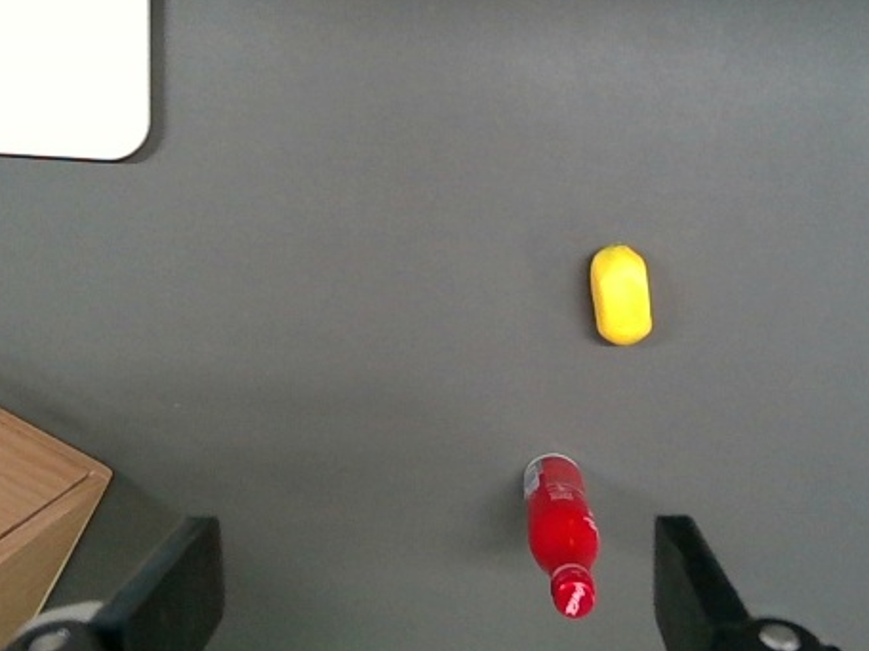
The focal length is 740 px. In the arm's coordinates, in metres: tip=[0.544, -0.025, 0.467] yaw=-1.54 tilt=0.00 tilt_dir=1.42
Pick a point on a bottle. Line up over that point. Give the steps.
Bottle: pixel (563, 530)
Where the gripper would land: (469, 269)
Offset right in the picture ≈ 0.066 m
Offset up in the picture ≈ -0.176 m
Picture right, in the arm's axes = (cos(yaw), sin(yaw)) = (cos(-1.54), sin(-1.54)) = (0.031, -1.000)
Picture up, in the arm's axes = (-sin(yaw), cos(yaw)) = (1.000, 0.031)
Move = offset right × picture right + offset up × picture up = 0.066 × (0.031, -1.000) + (-0.176) × (1.000, 0.031) = (-0.174, -0.071) m
Target = tip + move = (0.544, -0.025) + (-0.174, -0.071) = (0.370, -0.096) m
Length of the move = √((-0.174)² + (-0.071)²) = 0.188 m
Already lined up (within 0.02 m)? 0.188 ≥ 0.02, so no
